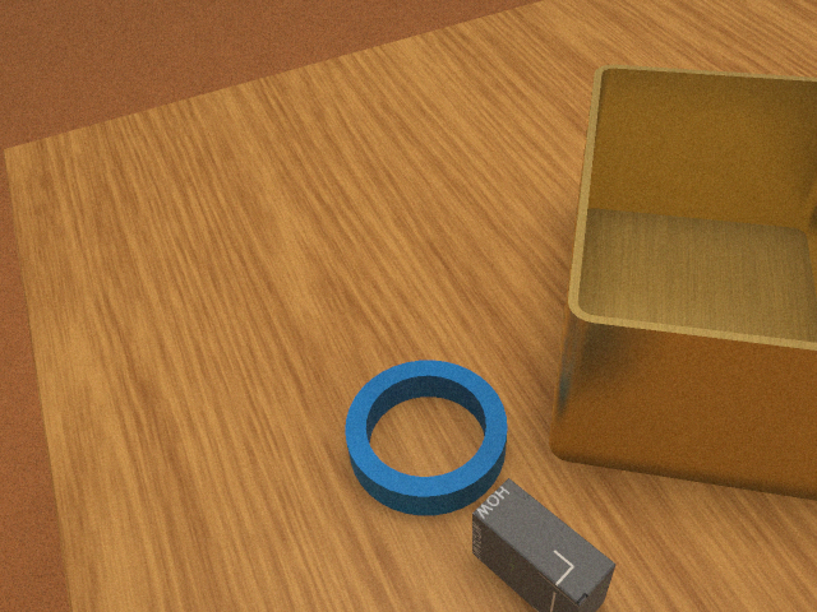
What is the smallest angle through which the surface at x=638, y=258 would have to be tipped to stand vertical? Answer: 90 degrees
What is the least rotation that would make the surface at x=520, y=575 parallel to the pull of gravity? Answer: 0 degrees
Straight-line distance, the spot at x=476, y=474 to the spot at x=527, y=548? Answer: 0.070 m
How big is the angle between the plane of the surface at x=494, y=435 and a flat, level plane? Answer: 0 degrees
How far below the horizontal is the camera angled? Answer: 48 degrees
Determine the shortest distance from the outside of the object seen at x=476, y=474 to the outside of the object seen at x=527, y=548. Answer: 0.021 m
